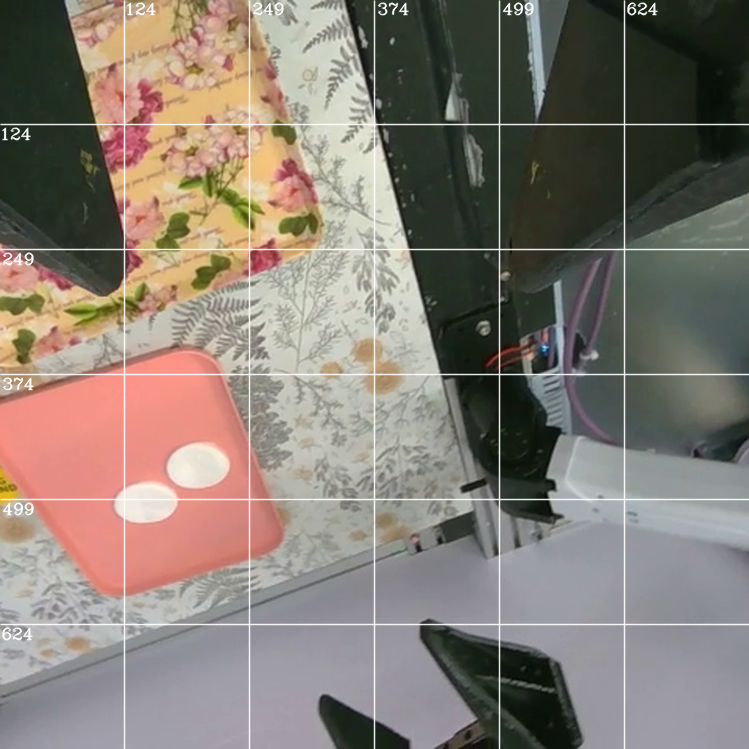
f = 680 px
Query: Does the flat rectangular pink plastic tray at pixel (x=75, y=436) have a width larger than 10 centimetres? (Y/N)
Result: Y
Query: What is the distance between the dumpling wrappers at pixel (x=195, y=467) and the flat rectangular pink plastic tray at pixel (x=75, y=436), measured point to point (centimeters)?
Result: 12.1 centimetres
